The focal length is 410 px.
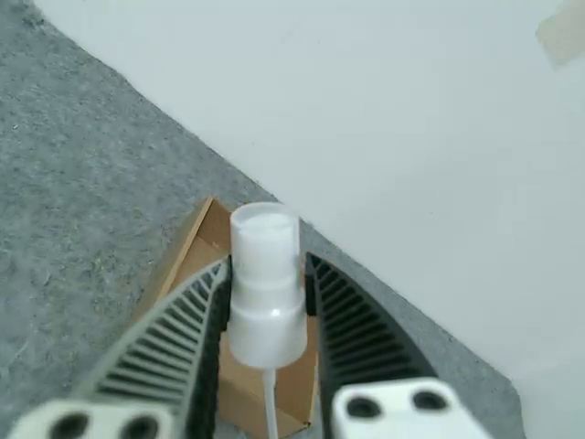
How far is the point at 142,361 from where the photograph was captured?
87 mm

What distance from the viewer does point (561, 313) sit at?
0.667 m

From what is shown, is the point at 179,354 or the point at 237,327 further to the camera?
the point at 237,327

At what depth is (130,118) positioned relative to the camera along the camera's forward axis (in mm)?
516

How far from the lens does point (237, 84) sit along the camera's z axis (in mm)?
550

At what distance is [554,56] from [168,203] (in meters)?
0.473

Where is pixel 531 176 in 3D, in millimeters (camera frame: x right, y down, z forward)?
(318, -63, 549)

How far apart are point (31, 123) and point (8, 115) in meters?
0.020

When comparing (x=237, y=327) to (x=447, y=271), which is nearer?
(x=237, y=327)

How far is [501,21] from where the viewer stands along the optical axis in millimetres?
462

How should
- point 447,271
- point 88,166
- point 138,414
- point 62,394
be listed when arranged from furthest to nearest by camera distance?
point 447,271, point 88,166, point 62,394, point 138,414

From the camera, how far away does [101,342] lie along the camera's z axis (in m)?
0.321

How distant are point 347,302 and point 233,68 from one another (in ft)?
1.615

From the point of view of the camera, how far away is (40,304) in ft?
0.995

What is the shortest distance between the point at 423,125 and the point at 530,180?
165 mm

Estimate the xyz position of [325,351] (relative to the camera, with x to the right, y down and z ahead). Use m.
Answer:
(0.008, 0.029, 0.093)

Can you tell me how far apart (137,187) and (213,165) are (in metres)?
0.142

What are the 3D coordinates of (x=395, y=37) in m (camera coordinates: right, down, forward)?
(0.120, -0.215, 0.479)

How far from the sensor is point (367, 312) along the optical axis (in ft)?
0.332

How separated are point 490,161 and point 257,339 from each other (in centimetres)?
51.4

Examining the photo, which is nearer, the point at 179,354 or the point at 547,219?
the point at 179,354

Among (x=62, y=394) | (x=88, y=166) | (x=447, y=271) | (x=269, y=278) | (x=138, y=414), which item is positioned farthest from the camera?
(x=447, y=271)

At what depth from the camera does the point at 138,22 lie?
0.522m
